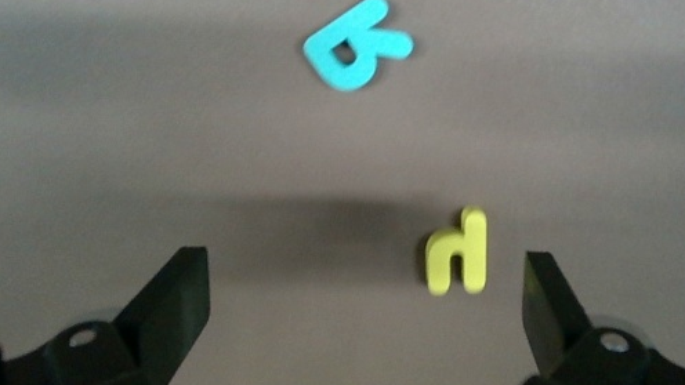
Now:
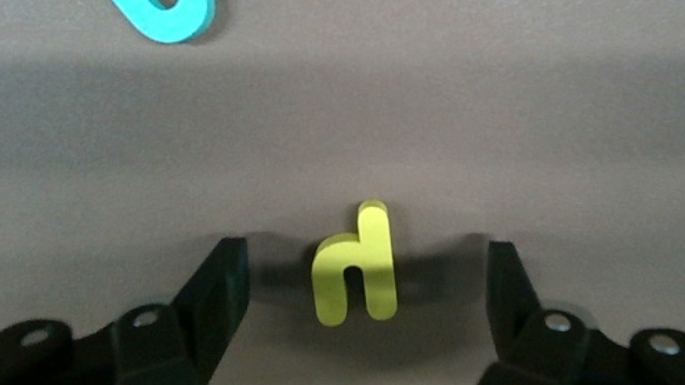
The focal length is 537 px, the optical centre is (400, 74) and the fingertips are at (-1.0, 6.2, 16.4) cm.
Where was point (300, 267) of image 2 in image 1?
[416, 251]
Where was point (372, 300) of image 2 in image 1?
[469, 279]
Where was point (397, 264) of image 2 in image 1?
[488, 254]
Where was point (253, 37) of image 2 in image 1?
[403, 88]
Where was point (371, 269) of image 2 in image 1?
[469, 257]
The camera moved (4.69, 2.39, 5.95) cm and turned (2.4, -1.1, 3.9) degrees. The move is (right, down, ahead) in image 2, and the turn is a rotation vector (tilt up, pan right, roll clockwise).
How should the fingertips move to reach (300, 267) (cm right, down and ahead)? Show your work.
Same point in image 1: (416, 251)
Lens distortion: small
Without the rotation = (416, 251) rotated by (-2.4, 1.1, -3.9) degrees = (440, 275)
Disparity in x = 440 - 300 = 140 px
Pixels from centre = 440 - 400 = 40 px
Depth = (focal length × move right - pixels from centre × move ahead) / disparity = (537 × 4.69 - 40 × 5.95) / 140 = (2518.53 - 238) / 140 = 2280.53 / 140 = 16.3 cm
Right of the camera = (x - centre x) × depth / focal length = (300 - 400) × 16.3 / 537 = -3.0 cm
Down from the camera = (y - centre y) × depth / focal length = (267 - 74) × 16.3 / 537 = 5.9 cm
From the fingertips = (right, down, depth) - fingertips = (-3.0, 5.9, 16.3) - (-1.0, 6.2, 16.4) = (-2.0, -0.3, -0.1) cm
Would closing now pinch that exact spot? maybe
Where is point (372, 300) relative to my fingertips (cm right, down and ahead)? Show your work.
Same point in image 1: (469, 279)
Lens distortion: small
Without the rotation = (469, 279) rotated by (-2.4, 1.1, -3.9) degrees = (496, 300)
Disparity in x = 496 - 372 = 124 px
Pixels from centre = 496 - 400 = 96 px
Depth = (focal length × move right - pixels from centre × move ahead) / disparity = (537 × 4.69 - 96 × 5.95) / 124 = (2518.53 - 571.2) / 124 = 1947.33 / 124 = 15.7 cm
Right of the camera = (x - centre x) × depth / focal length = (372 - 400) × 15.7 / 537 = -0.8 cm
Down from the camera = (y - centre y) × depth / focal length = (300 - 74) × 15.7 / 537 = 6.6 cm
From the fingertips = (right, down, depth) - fingertips = (-0.8, 6.6, 15.7) - (-1.0, 6.2, 16.4) = (0.2, 0.4, -0.7) cm
Would closing now pinch that exact spot? yes
